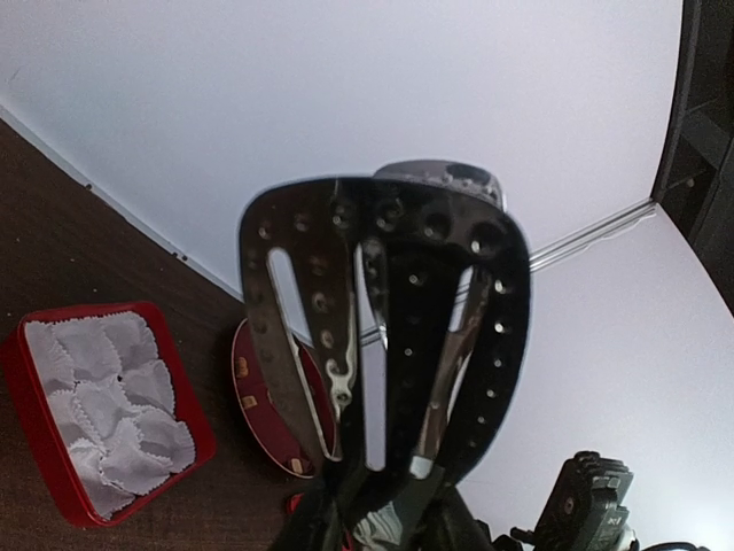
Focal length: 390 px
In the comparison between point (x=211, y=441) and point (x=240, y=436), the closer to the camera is point (x=211, y=441).
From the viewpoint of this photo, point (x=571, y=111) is 56.6 centimeters away.
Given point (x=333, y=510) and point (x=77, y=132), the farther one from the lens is point (x=77, y=132).
